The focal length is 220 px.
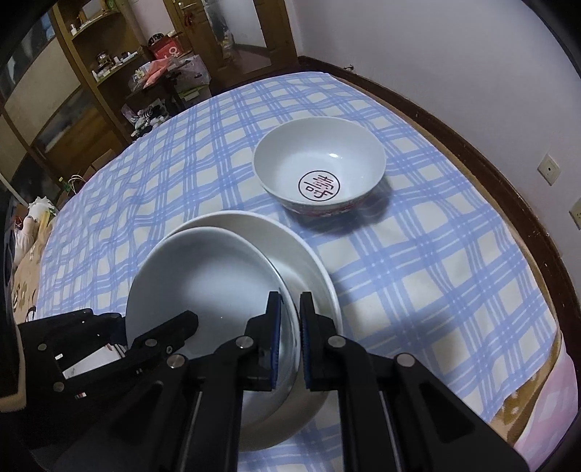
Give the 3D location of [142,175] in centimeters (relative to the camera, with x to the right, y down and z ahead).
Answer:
(-25.8, -11.5, 32.0)

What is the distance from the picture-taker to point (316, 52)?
1364mm

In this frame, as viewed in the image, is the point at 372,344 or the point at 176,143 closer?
the point at 372,344

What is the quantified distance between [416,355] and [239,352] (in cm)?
13.0

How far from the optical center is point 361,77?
1110 millimetres

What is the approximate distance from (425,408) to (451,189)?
23.4 cm

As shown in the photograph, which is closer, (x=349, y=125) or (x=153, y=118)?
(x=349, y=125)

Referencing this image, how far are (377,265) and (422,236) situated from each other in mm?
54

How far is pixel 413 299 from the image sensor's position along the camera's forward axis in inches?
5.79

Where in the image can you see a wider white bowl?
[320,276]

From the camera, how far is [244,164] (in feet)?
0.83

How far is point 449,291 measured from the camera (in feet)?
0.48

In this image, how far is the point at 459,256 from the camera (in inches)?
6.25

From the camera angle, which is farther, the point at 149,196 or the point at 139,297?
the point at 149,196

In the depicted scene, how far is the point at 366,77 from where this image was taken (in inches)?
42.78

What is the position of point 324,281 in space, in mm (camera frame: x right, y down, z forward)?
(18, 21, 114)

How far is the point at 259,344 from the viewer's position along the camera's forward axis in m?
0.08

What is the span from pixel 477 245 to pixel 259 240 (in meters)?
0.20
